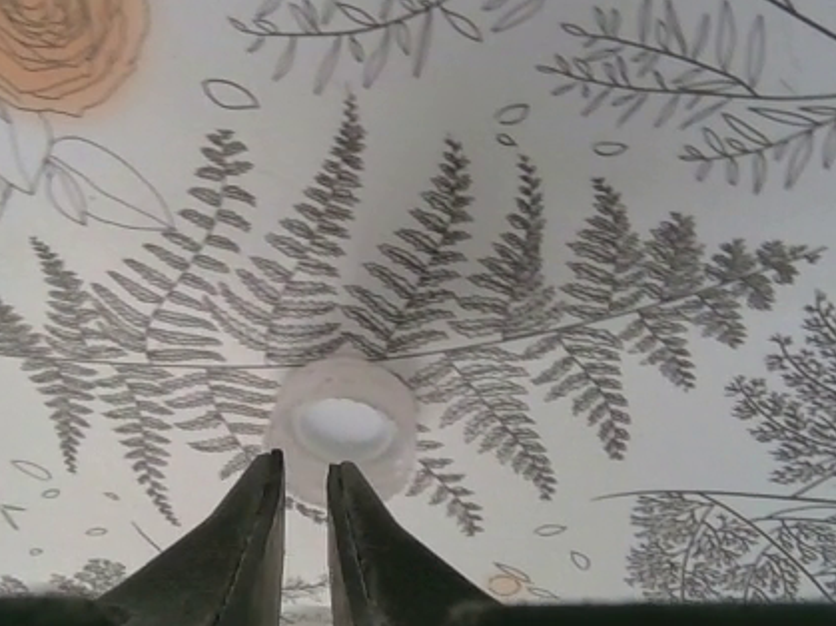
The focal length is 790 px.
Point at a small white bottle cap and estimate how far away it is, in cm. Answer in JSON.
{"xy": [344, 427], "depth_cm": 16.4}
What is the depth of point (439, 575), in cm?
8.9
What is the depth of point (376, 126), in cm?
13.0
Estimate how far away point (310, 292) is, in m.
0.15
